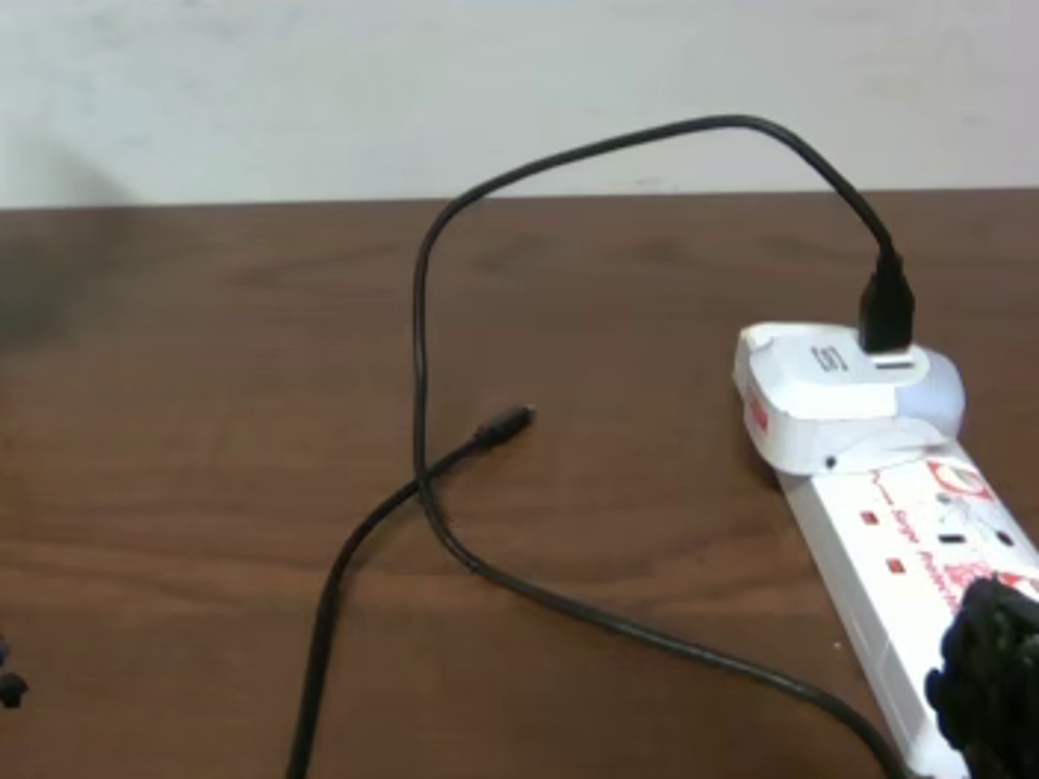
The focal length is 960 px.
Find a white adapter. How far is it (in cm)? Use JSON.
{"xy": [851, 414], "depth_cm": 32.6}
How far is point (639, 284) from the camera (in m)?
0.503
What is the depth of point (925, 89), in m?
0.567
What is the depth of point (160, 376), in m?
0.449
